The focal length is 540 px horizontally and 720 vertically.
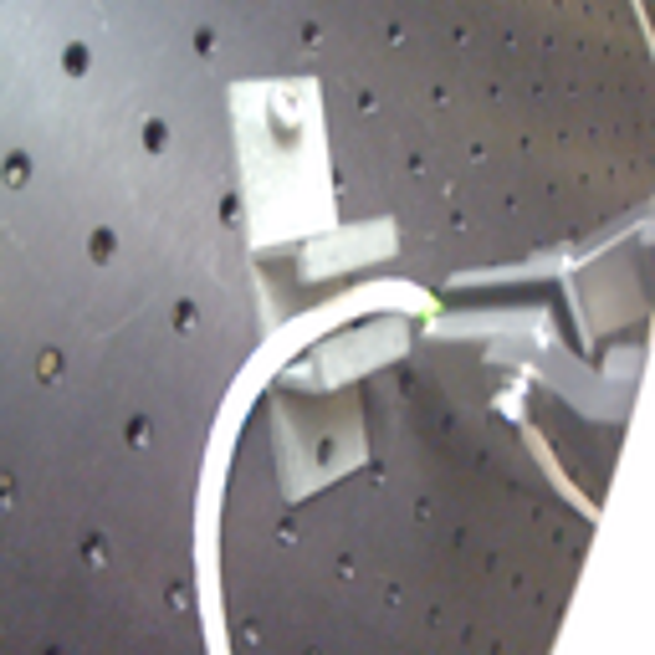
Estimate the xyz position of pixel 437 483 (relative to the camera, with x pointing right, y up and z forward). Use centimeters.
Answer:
(3.8, -4.1, 18.9)

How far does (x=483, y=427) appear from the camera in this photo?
205 mm

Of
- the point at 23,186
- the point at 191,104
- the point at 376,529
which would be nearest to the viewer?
the point at 23,186

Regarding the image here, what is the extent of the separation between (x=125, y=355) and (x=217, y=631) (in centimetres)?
6.1

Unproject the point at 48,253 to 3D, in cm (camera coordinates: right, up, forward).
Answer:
(-6.6, 1.4, 11.2)

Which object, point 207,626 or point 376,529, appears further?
point 376,529

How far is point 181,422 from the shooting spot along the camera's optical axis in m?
0.13

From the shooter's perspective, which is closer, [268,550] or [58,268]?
[58,268]

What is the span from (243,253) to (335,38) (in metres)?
0.06

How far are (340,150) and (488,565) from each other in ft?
0.47

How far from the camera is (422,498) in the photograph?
18.7 centimetres

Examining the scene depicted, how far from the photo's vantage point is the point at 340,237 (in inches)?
4.98

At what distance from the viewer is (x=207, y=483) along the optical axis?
134mm

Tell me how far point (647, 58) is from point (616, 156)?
9.7cm

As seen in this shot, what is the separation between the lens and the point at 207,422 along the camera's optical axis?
137 mm

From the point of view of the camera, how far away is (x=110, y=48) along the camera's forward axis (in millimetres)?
119

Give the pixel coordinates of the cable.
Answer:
[227, 422]

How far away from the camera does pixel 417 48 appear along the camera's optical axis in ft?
0.59
